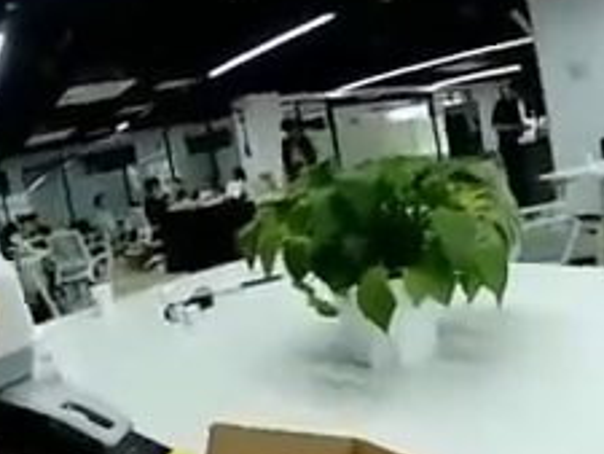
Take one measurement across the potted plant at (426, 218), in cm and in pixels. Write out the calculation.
Actual size ≈ 31.5 cm
Edges: (312, 304), (495, 168)
Apparent size = sqrt((495 - 312)^2 + (304 - 168)^2) = 228 px
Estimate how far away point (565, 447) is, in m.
0.497
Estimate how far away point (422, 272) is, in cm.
69.0
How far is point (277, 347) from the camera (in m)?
0.960
